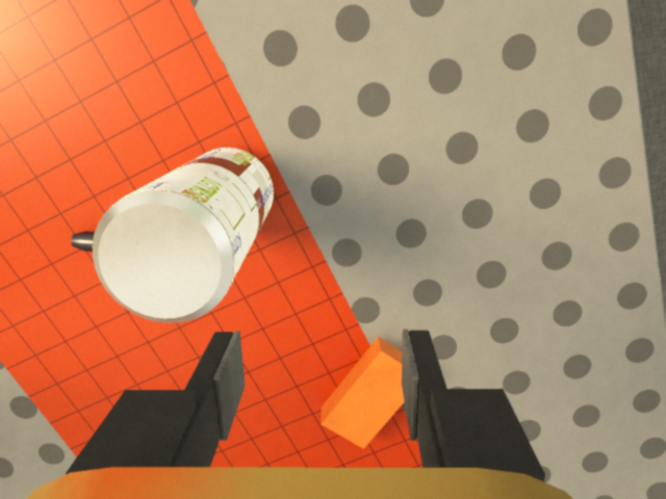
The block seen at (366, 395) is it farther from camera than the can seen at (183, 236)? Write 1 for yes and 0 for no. 1
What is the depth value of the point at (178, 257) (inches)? 7.2
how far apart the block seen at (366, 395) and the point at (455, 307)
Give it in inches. 3.3
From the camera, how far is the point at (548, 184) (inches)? 12.2
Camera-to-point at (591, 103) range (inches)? 11.6
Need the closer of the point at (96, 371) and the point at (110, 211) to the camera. point at (110, 211)
